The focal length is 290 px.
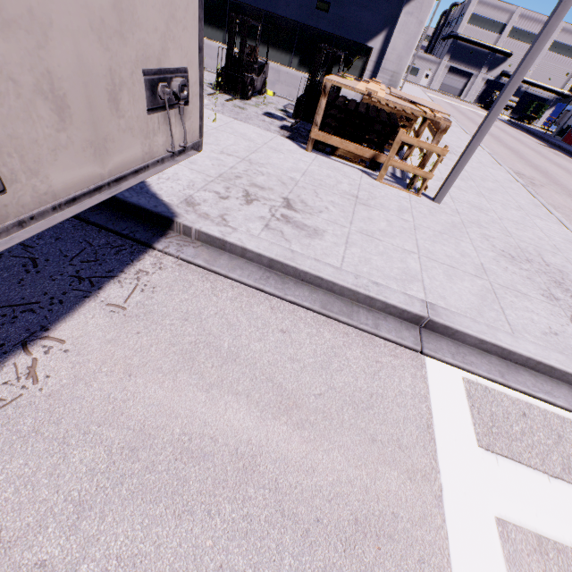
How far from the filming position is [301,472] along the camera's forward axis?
7.47 feet

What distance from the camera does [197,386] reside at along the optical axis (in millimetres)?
2562

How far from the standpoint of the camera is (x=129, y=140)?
6.10 feet

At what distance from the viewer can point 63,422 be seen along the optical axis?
6.95 feet

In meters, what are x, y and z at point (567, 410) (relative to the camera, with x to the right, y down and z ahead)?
(3.41, 1.51, 3.46)

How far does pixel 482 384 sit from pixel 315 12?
13669 millimetres

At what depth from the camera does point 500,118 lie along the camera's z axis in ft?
160

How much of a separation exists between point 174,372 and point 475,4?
82.2m

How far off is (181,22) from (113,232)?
2.57 m

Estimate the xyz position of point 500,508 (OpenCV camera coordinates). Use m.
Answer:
(1.85, 1.91, 2.46)

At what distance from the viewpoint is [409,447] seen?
265 cm

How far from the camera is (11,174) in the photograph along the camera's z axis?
1.27 metres

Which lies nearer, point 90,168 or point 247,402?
point 90,168

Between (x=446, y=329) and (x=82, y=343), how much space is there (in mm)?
4077

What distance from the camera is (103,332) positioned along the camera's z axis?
8.90 feet

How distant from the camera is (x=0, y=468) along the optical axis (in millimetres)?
1854

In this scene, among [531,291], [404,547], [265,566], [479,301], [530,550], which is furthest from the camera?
[531,291]

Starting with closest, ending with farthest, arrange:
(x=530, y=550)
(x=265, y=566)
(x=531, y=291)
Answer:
1. (x=265, y=566)
2. (x=530, y=550)
3. (x=531, y=291)

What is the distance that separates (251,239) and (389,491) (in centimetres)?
310

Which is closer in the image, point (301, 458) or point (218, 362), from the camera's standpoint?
point (301, 458)

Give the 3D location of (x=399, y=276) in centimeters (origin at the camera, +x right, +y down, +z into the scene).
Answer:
(168, -14, 422)

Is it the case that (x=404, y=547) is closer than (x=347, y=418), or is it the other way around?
(x=404, y=547)

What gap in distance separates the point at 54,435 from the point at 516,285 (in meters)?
6.43
